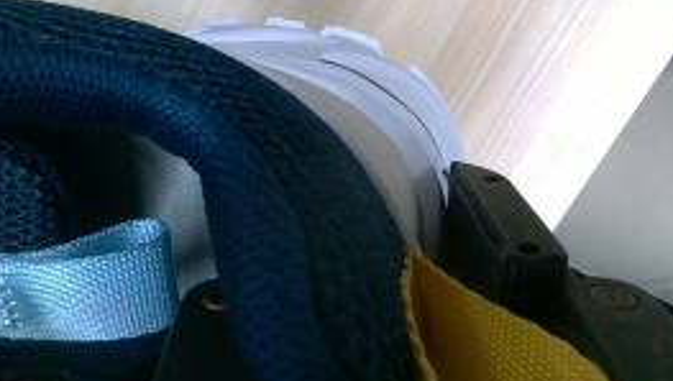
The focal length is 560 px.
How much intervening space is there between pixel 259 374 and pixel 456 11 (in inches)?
9.88

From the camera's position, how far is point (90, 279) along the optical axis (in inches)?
3.38

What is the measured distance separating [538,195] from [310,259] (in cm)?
26.0

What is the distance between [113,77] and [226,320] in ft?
0.118

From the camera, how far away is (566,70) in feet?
0.940

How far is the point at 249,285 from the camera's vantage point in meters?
0.067

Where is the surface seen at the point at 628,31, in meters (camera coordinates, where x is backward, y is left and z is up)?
(-0.283, -0.151, 0.082)

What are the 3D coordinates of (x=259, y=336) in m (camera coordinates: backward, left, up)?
(-0.065, 0.009, -0.017)

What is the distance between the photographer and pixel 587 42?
0.283 m

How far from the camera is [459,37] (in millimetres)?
280

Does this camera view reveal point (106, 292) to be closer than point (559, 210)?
Yes

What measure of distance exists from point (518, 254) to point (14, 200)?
0.248 feet

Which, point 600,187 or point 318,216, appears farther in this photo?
point 600,187

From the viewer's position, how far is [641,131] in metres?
0.398

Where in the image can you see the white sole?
(367,108)

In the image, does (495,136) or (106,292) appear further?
(495,136)

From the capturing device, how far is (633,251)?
1.343 feet

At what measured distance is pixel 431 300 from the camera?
74 millimetres
